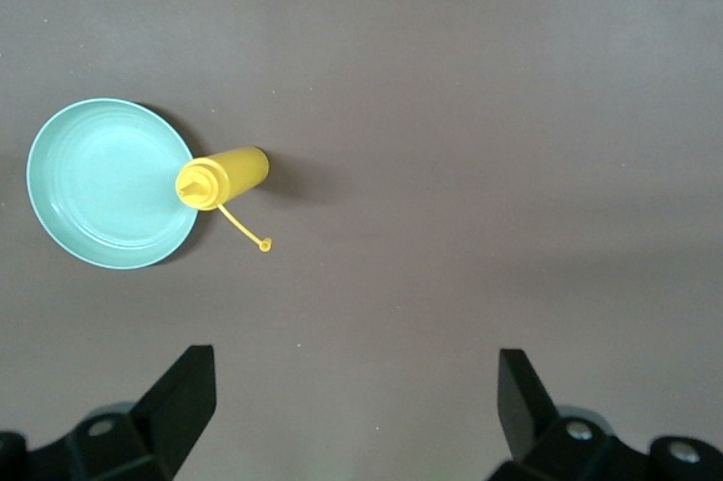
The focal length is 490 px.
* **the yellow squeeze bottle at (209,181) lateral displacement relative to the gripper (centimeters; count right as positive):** -14.4
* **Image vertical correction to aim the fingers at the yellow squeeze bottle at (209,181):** up
